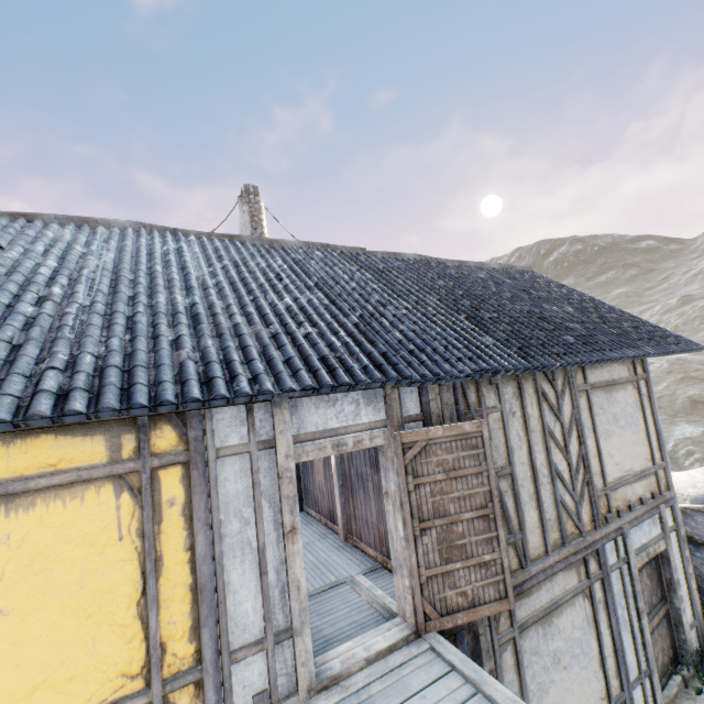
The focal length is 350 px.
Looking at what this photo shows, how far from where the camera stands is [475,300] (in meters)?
6.71

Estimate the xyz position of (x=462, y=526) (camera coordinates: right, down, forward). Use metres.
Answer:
(1.30, 2.05, 4.13)

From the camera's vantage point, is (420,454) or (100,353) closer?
(100,353)

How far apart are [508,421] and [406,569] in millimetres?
2526

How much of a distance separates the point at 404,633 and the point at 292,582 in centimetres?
156

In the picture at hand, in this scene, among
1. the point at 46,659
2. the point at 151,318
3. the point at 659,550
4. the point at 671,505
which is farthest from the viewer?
the point at 671,505

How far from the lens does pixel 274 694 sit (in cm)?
319

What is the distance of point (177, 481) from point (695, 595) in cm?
987

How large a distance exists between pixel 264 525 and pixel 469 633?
296cm

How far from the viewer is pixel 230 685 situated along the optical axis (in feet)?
9.97

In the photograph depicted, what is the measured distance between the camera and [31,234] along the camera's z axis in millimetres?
4715

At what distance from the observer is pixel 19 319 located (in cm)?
306

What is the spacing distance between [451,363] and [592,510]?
4.09 meters

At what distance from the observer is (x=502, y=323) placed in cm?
581

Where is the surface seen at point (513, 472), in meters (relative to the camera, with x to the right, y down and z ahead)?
(2.31, 1.72, 5.04)

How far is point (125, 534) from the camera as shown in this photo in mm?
2889

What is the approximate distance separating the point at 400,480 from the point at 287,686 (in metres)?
2.16

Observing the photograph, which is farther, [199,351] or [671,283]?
[671,283]

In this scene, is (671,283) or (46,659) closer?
(46,659)

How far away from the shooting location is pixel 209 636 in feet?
9.92

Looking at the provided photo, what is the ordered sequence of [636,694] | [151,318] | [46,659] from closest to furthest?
1. [46,659]
2. [151,318]
3. [636,694]

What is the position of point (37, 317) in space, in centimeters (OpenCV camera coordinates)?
(-279, -31, 313)

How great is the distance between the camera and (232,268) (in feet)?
17.5
